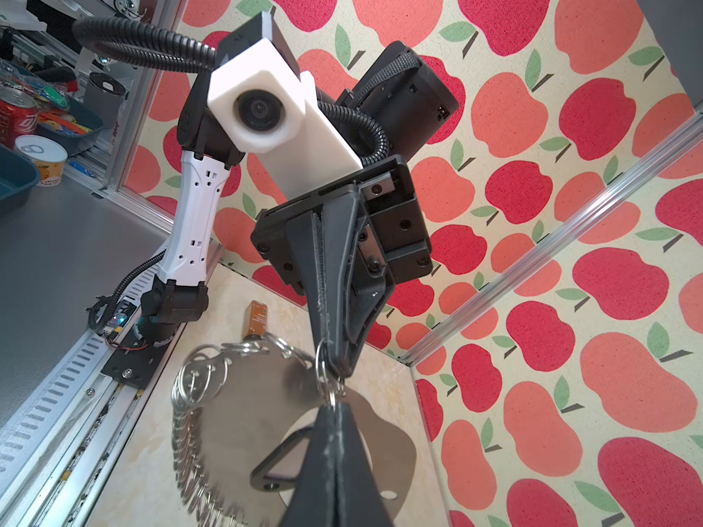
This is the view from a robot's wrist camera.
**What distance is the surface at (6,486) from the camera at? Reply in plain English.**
32.1 centimetres.

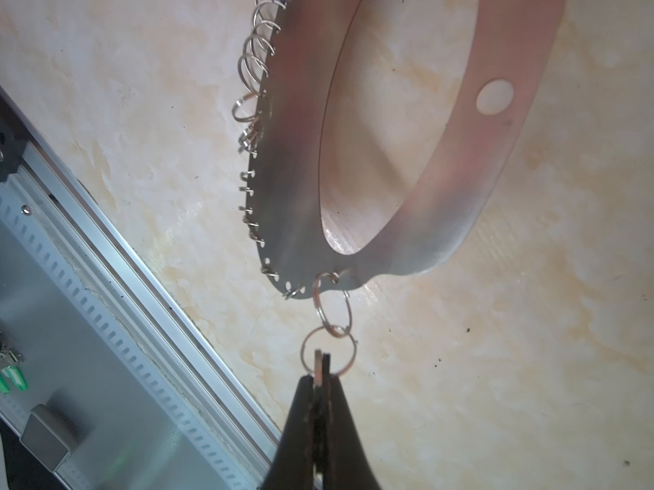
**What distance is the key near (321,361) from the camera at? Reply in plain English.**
9.5 centimetres.

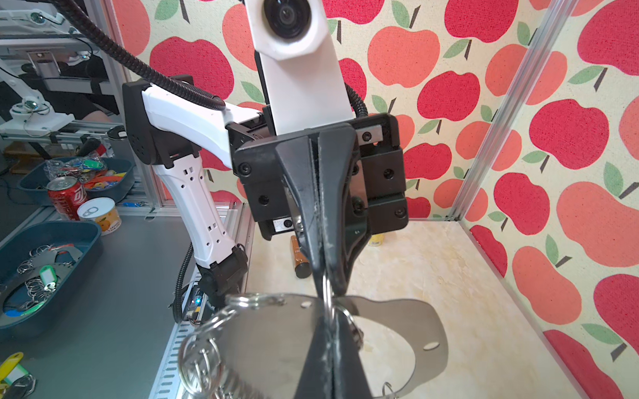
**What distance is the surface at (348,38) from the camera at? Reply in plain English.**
60.3 centimetres.

